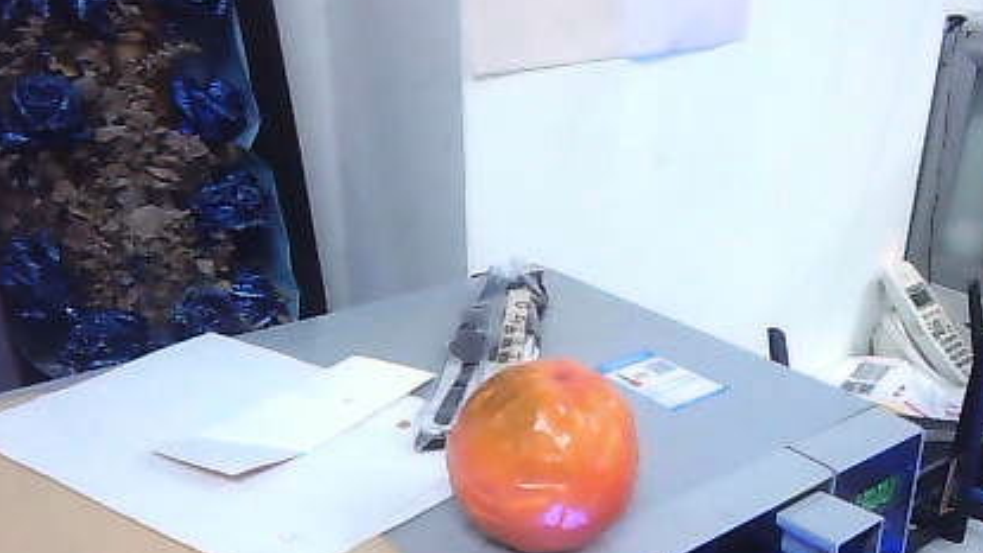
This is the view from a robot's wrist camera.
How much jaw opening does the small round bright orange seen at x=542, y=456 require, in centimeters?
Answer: That'd be about 7.8 cm.
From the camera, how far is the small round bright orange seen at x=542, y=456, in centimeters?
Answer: 40.4 cm or so.
